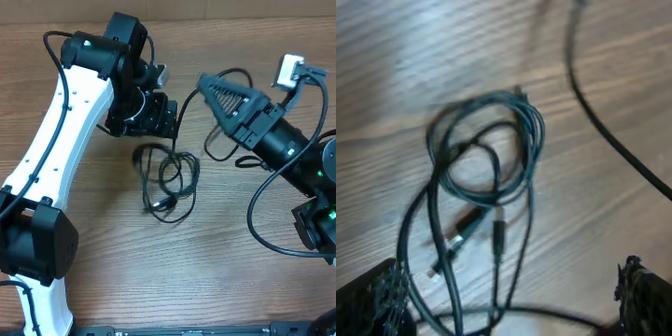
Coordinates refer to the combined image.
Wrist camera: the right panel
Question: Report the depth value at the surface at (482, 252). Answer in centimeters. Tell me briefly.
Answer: Roughly 30.1 centimeters.

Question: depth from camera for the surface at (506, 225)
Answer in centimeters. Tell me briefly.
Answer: Depth: 30.0 centimeters.

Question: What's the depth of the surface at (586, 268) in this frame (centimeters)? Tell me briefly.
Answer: 36.2 centimeters or so.

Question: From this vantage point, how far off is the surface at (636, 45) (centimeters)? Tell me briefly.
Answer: Roughly 28.4 centimeters.

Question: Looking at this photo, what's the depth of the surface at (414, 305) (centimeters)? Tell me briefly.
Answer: It's roughly 29.2 centimeters from the lens.

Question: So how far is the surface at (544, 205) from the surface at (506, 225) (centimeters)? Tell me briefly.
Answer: About 4.4 centimeters.

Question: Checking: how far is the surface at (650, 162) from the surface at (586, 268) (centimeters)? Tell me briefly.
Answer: It comes to 14.7 centimeters.

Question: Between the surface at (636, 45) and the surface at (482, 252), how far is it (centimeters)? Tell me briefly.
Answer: I'd say 25.1 centimeters.

